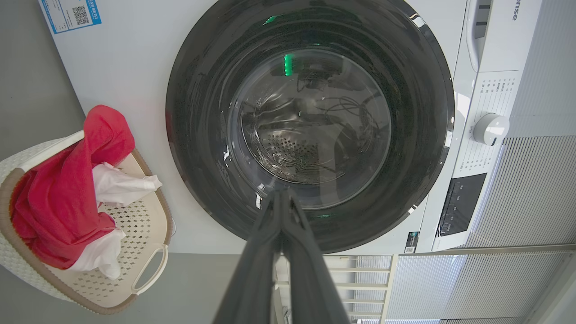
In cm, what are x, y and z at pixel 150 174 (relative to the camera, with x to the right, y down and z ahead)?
(-26.6, 3.4, 42.5)

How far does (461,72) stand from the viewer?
0.319 m

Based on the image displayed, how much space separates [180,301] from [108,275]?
427 millimetres

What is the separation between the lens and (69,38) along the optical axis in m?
0.346

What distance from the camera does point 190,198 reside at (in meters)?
0.465

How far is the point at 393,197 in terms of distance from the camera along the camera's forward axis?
0.384m

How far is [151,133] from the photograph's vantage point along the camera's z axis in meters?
0.407

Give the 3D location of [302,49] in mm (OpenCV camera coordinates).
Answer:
(23, -166, 334)

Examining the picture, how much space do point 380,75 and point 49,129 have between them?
0.557 m

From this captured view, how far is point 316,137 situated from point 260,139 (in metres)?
0.106

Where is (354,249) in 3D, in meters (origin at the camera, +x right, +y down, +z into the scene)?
(0.149, 0.204, 0.485)

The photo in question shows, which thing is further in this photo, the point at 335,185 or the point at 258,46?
the point at 335,185

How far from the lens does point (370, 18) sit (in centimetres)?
28.7

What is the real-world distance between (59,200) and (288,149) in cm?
35.2

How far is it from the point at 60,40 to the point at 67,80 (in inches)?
2.89

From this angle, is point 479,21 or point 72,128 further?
point 72,128

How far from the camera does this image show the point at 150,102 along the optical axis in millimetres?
380

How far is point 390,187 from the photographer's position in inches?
15.10

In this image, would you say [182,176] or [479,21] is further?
[182,176]

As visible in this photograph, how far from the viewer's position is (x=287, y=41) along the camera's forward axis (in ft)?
1.059

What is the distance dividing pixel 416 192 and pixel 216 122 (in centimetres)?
35.3
